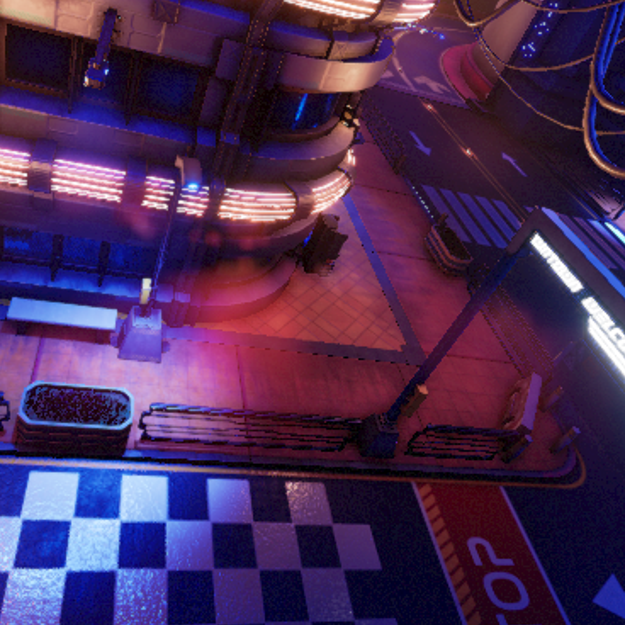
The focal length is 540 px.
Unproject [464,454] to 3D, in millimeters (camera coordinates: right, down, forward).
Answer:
(3847, 3593, 15342)

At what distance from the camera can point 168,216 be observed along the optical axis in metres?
11.1

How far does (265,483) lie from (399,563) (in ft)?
10.7

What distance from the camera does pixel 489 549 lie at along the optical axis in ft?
45.3

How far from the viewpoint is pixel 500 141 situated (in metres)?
37.2

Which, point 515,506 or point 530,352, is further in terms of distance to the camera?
point 530,352

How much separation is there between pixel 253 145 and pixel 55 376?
6.98 metres

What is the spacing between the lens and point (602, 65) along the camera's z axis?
441 inches

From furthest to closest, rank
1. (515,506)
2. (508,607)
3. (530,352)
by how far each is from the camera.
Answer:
(530,352) > (515,506) > (508,607)

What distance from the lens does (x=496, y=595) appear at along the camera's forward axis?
42.8 feet

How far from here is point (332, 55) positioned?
10.7 meters

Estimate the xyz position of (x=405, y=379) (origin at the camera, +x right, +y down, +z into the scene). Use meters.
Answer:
(2.57, 1.84, 16.55)

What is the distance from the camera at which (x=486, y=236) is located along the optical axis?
84.7 ft

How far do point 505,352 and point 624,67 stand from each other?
2844 centimetres

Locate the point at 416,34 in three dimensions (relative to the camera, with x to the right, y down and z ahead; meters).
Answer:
(10.70, -29.12, 55.51)

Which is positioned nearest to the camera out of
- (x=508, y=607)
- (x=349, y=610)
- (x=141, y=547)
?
(x=141, y=547)

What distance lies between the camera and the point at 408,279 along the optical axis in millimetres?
20491

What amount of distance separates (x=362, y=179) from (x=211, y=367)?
1449 centimetres

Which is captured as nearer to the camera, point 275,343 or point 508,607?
point 508,607

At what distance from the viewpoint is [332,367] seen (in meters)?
15.8

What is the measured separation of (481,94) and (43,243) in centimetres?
3956

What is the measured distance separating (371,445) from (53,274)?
890cm
